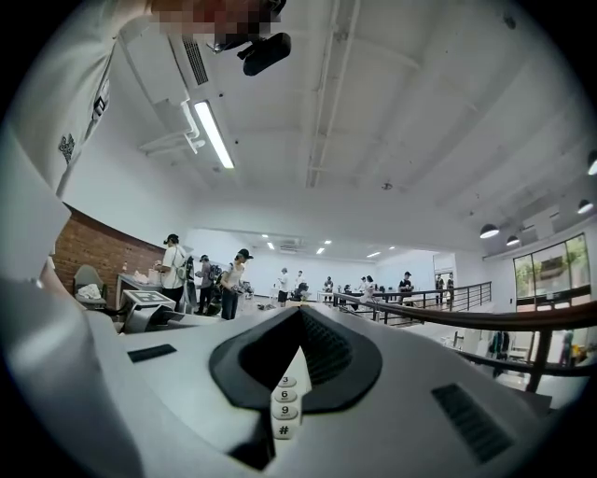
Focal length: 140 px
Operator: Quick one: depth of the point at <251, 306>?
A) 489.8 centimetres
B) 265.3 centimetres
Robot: A) 489.8 centimetres
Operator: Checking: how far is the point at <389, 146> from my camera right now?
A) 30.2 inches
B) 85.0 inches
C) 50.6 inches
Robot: B) 85.0 inches
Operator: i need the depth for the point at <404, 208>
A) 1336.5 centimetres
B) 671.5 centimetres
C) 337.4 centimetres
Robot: C) 337.4 centimetres
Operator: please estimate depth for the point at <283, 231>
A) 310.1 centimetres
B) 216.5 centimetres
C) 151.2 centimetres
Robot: A) 310.1 centimetres
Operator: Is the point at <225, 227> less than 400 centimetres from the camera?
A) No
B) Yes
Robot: B) Yes
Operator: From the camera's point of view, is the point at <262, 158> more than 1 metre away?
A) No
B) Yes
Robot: B) Yes
